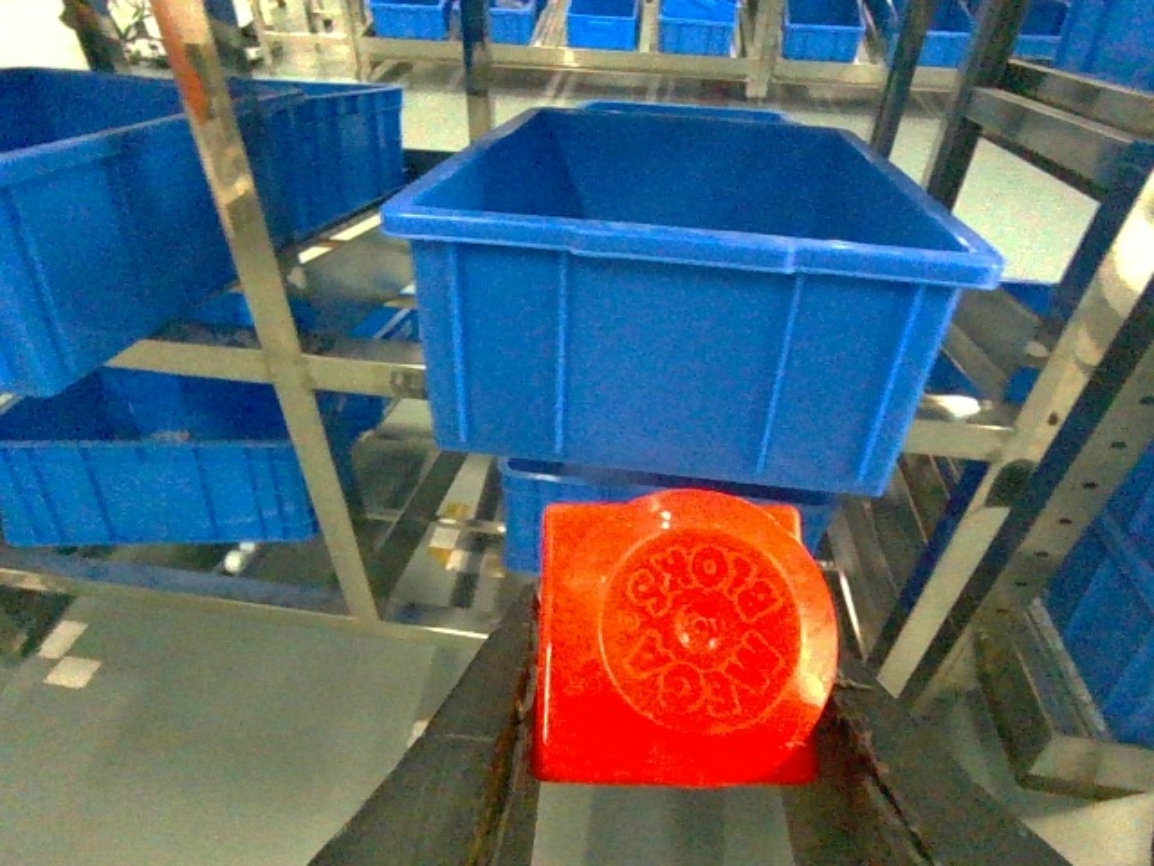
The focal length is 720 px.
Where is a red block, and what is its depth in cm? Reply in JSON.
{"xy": [677, 632], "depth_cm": 7.6}
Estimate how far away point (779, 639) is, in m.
0.075
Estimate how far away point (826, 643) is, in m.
0.074
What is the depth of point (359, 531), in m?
0.843
